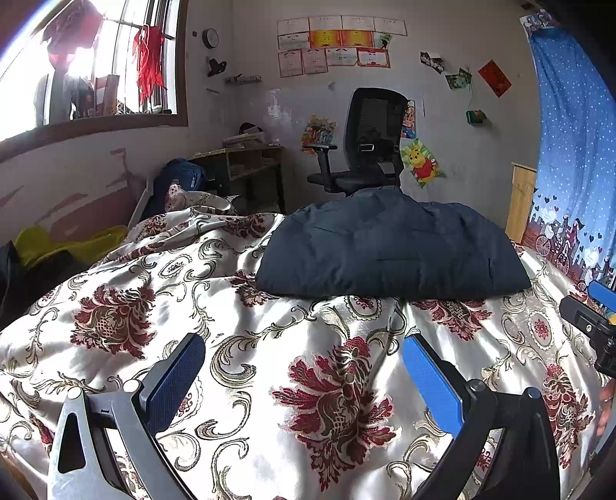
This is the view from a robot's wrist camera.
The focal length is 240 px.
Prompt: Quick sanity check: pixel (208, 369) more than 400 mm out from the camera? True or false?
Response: False

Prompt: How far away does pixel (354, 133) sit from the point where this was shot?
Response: Depth: 99.5 cm.

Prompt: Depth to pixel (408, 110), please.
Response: It's about 154.1 cm away.

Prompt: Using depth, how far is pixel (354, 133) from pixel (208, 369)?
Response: Around 112.5 cm.

